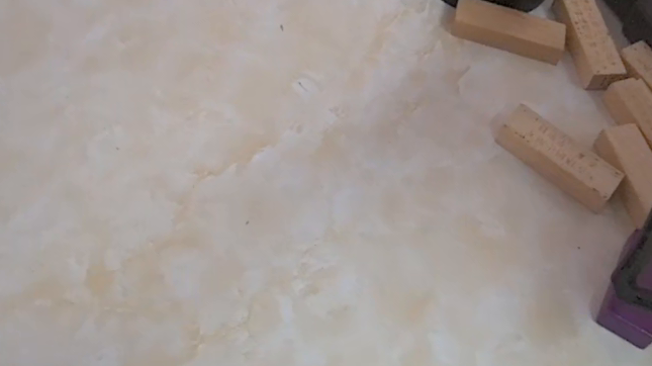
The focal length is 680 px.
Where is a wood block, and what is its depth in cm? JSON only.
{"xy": [535, 142], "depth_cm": 40.9}
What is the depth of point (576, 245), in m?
0.394
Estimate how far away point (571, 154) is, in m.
0.408
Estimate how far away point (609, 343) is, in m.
0.367
